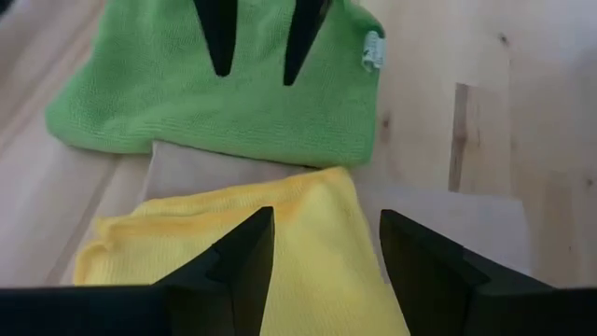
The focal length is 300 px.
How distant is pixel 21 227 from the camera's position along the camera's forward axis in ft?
0.576

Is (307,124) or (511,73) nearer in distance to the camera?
(307,124)

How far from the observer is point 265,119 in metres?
0.190

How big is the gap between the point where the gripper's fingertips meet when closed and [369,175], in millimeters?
98

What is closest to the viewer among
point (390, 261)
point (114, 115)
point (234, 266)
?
point (234, 266)

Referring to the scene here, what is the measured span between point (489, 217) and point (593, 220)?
0.232 feet

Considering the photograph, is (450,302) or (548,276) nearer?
(450,302)

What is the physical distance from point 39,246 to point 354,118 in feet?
0.657

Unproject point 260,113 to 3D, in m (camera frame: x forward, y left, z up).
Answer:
(0.192, 0.024, 0.036)

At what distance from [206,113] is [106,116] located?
0.058 metres

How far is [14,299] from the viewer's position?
3.4 centimetres

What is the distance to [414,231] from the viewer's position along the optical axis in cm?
8.6

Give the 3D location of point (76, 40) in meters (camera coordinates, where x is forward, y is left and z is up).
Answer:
(0.223, 0.166, 0.096)

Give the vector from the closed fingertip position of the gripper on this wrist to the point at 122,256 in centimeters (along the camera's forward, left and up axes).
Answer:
(1.0, 8.1, -1.6)

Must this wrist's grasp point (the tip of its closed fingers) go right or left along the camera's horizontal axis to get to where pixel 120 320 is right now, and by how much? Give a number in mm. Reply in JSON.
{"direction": "left", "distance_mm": 31}

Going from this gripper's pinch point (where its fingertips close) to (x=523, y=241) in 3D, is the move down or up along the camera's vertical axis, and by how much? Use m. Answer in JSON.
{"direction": "down", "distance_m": 0.027}

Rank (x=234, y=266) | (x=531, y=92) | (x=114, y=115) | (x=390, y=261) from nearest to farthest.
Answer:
(x=234, y=266)
(x=390, y=261)
(x=114, y=115)
(x=531, y=92)

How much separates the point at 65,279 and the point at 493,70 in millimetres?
325

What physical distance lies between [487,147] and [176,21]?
0.775 feet

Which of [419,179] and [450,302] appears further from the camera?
[419,179]

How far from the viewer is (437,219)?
0.627ft

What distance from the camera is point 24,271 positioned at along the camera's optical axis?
168 millimetres

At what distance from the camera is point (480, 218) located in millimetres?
193

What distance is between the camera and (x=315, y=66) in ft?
0.655

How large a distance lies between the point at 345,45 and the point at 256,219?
0.151 metres

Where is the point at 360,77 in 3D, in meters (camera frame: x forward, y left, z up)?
(0.193, -0.040, 0.059)

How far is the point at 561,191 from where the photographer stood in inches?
7.99
